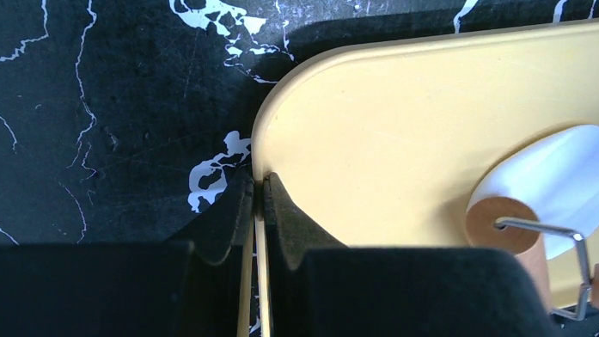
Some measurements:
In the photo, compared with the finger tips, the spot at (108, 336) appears lower.
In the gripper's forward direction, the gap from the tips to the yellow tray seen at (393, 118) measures 16 mm.
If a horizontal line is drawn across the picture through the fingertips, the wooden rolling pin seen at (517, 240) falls below it.
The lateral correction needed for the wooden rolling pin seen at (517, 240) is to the right.
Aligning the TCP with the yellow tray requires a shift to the right.
